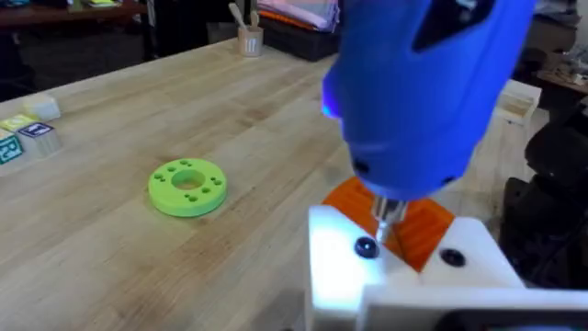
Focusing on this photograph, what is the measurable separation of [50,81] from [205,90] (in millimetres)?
2131

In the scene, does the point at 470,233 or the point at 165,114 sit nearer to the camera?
the point at 470,233

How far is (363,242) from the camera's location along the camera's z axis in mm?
119

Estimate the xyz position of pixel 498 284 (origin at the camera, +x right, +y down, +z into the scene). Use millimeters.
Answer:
(62, 35, 101)

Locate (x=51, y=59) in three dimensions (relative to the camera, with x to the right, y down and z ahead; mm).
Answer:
(-1750, -800, 2443)

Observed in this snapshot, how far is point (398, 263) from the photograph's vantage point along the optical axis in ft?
0.366

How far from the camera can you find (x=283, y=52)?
2.769 feet

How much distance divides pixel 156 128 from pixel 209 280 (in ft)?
0.935

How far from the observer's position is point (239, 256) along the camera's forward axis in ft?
1.101

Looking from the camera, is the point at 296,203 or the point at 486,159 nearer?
the point at 296,203

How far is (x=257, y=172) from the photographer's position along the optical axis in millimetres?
448

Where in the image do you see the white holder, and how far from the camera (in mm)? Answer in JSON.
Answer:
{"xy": [335, 268], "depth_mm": 108}

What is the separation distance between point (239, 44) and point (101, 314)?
2.181 ft

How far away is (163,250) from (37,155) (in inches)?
9.20

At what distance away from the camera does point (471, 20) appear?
0.220ft

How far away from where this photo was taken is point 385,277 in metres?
0.106

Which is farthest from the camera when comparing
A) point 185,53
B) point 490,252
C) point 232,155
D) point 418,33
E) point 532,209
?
point 185,53

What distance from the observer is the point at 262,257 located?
0.338 m
